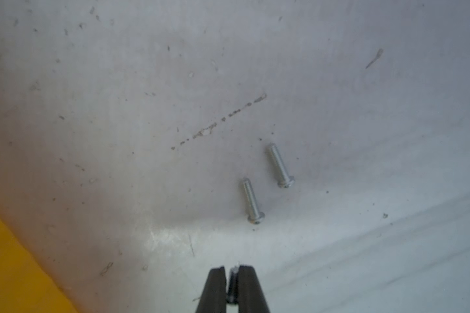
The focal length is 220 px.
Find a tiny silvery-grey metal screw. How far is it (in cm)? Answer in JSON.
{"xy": [256, 215], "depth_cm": 12.7}
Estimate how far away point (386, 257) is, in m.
0.15
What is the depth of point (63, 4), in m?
0.09
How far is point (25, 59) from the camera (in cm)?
9.5
